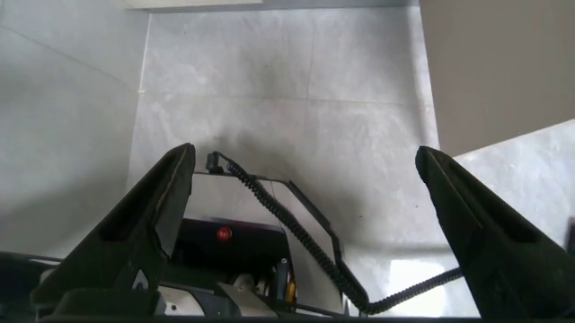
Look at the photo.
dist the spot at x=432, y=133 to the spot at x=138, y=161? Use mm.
about 879 mm
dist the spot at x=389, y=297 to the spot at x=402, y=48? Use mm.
about 646 mm
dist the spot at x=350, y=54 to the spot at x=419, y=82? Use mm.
about 199 mm
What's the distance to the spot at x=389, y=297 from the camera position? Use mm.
about 720 mm
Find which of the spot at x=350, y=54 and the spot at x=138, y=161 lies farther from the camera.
the spot at x=138, y=161
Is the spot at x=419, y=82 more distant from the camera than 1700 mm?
nope
